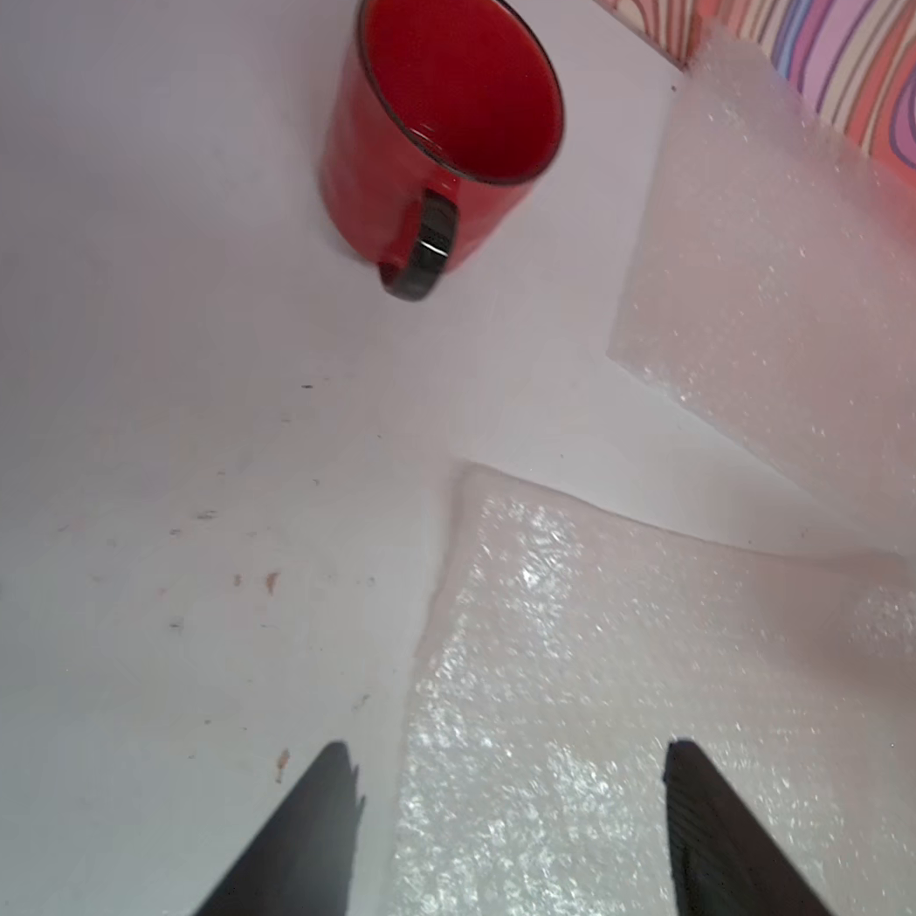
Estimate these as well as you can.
Say the depth of the red mug @ (478, 114). Reply in plain English.
The estimated depth of the red mug @ (478, 114) from the camera is 280 millimeters.
By how much, and which way, is the dark handle @ (409, 282) off to the side of the gripper? Reply in plain English.
With respect to the gripper tips, the lateral displacement of the dark handle @ (409, 282) is 37 millimeters to the left.
How deep is the dark handle @ (409, 282) relative to the fingertips, in the gripper's pointing direction? Reply in plain English.
The axial distance from the jaws to the dark handle @ (409, 282) is 164 millimeters.
Should the jaws be shifted right to match up with the red mug @ (478, 114)? Reply YES or NO.
NO.
